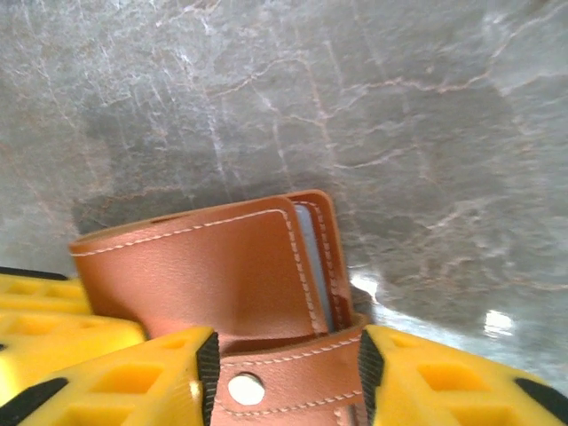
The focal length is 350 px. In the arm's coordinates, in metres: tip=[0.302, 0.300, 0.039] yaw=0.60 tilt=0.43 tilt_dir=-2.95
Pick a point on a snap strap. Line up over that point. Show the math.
Snap strap: at (267, 385)
Where the gripper would land: (290, 337)
Error right in the picture ≈ -0.005 m
Error up in the picture ≈ -0.015 m
Picture right, in the arm's axes = (cos(yaw), sin(yaw)) = (cos(0.60), sin(0.60)) = (0.825, 0.565)
Picture up, in the arm's axes = (-sin(yaw), cos(yaw)) = (-0.565, 0.825)
Move = error right * picture right + error up * picture up = -0.005 * (0.825, 0.565) + (-0.015) * (-0.565, 0.825) = (0.004, -0.015) m
New position = tip + move = (0.302, 0.300) + (0.004, -0.015) = (0.306, 0.285) m
Distance to move = sqrt(0.004^2 + (-0.015)^2) = 0.016 m
Already lined up (within 0.02 m)? 0.016 < 0.02, so yes
